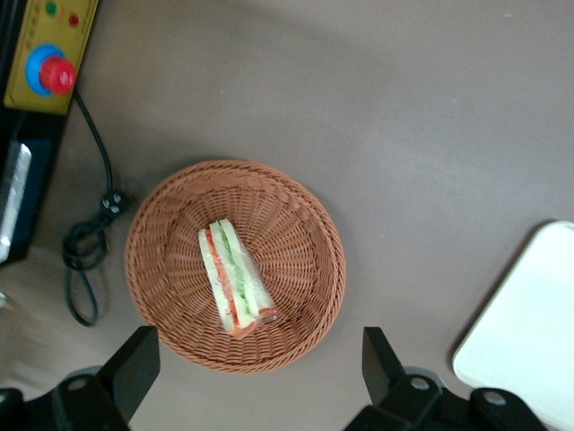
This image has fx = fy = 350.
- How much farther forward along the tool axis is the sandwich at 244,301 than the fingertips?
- 22 cm
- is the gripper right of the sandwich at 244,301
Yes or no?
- yes
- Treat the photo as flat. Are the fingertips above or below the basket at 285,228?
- below
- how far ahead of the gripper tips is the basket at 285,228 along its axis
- 31 cm
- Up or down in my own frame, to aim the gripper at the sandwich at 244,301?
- down
